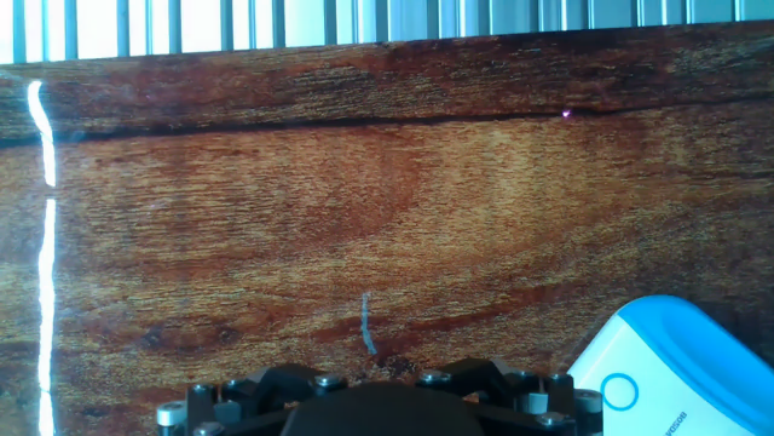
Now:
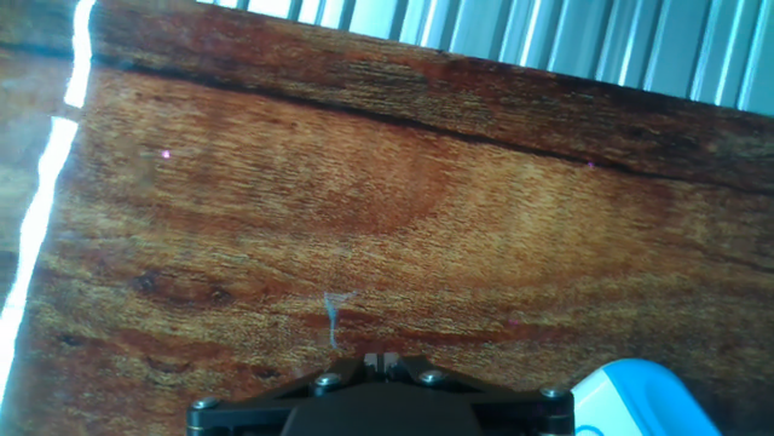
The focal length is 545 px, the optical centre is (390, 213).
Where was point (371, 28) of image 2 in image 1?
[307, 39]
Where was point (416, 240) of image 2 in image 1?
[404, 233]
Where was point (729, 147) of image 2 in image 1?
[688, 63]
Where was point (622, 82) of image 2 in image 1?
[565, 27]
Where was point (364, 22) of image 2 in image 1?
[298, 35]
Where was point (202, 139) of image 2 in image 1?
[171, 188]
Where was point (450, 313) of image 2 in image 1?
[455, 295]
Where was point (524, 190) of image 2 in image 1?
[496, 158]
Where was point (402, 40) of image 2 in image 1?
[339, 42]
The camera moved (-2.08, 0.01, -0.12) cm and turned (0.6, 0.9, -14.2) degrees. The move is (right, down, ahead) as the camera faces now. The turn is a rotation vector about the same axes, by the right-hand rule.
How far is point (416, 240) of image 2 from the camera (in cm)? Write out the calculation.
Match in image 1: (404, 233)
Lens distortion: small
Corrected for the turn = (404, 233) rotated by (-0.6, -0.9, 14.2) degrees = (389, 240)
Parallax in x = 389 - 416 = -27 px
Pixels from centre = 389 - 390 = -1 px
Depth = (focal length * move right - pixels from centre * move ahead) / parallax = (545 * (-2.08) - (-1) * (-0.12)) / (-27) = (-1133.6 - 0.12) / (-27) = -1133.72 / (-27) = 42.0 cm
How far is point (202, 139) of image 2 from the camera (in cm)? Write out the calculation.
Match in image 1: (171, 188)
Lens distortion: small
Corrected for the turn = (171, 188) rotated by (-0.6, -0.9, 14.2) degrees = (174, 139)
Parallax in x = 174 - 202 = -28 px
Pixels from centre = 174 - 390 = -216 px
Depth = (focal length * move right - pixels from centre * move ahead) / parallax = (545 * (-2.08) - (-216) * (-0.12)) / (-28) = (-1133.6 - 25.92) / (-28) = -1159.52 / (-28) = 41.4 cm
